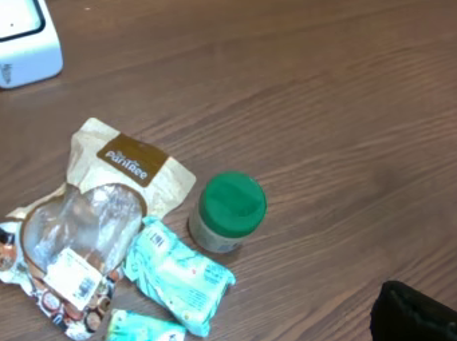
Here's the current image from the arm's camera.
Input: From the camera's perspective, should a hand pushing the green-lidded jar sideways away from the gripper start on its left or right side?
Output: Left.
Input: Counting everything to the gripper's left as seen by the camera, is the green-lidded jar one of the things counted?
Output: No.
Input: If the robot must leave behind whichever item appears nearer the top of the photo, which of the green-lidded jar or the teal packet at (180, 277) does it take?
Output: The teal packet.
